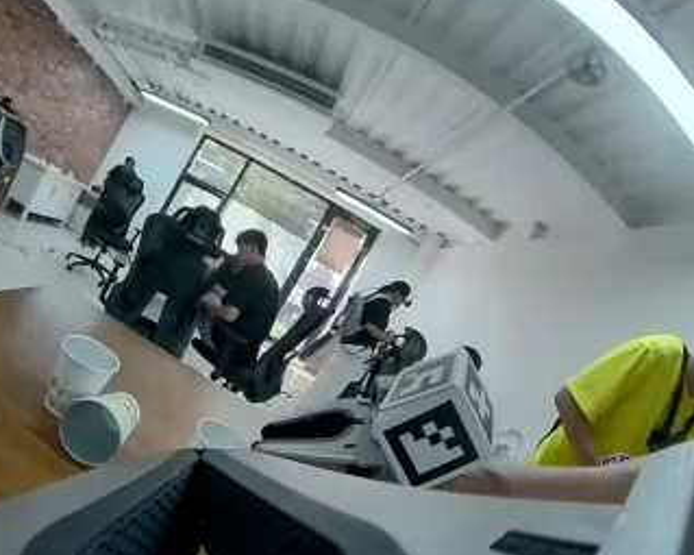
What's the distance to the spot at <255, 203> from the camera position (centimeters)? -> 462.6 centimeters, roughly.
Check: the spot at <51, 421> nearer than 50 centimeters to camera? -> yes
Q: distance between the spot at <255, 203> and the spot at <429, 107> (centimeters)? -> Around 269.5 centimeters, point to point.
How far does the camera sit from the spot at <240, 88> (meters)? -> It's roughly 3.166 meters from the lens.
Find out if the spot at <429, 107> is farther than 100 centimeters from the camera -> yes
